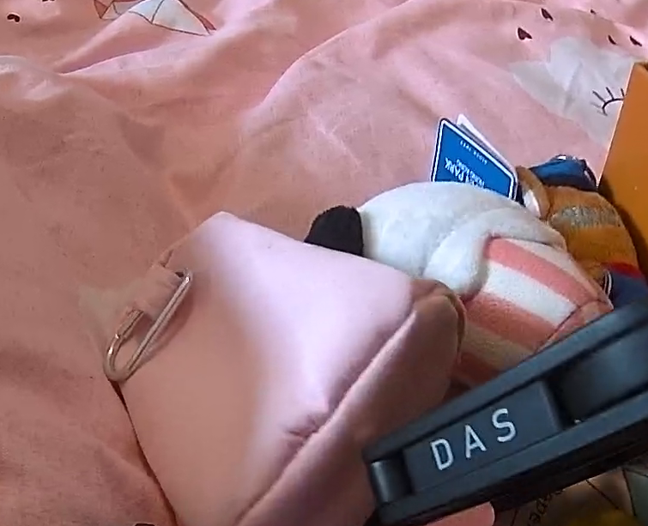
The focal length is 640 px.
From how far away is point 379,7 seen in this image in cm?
47.5

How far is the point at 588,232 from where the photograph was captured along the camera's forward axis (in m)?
0.245

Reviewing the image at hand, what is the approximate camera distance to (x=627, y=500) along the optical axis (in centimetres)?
20.8

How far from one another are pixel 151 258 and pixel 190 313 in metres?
0.081

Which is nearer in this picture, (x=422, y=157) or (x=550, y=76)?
(x=422, y=157)

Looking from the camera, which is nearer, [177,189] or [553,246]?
[553,246]

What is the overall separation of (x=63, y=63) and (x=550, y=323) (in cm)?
35.3

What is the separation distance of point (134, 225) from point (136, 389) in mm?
104

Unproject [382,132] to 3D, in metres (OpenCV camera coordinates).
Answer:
(0.031, -0.069, 0.331)

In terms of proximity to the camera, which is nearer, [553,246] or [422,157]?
[553,246]

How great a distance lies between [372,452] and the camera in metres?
0.133

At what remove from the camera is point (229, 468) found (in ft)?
0.475

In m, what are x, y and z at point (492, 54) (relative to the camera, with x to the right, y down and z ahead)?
(0.114, -0.144, 0.410)

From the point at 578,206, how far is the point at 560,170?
2.5cm

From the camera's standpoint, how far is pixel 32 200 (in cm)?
22.2

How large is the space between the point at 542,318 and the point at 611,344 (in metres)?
0.077

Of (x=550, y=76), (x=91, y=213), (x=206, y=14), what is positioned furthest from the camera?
(x=206, y=14)

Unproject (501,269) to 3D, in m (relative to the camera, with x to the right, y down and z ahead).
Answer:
(0.052, 0.001, 0.186)

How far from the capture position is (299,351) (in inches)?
5.97

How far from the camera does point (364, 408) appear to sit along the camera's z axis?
5.46 inches

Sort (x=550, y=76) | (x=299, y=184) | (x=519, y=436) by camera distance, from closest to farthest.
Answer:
1. (x=519, y=436)
2. (x=299, y=184)
3. (x=550, y=76)

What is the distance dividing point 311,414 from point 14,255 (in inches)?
3.77

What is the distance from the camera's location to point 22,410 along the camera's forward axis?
0.410 ft
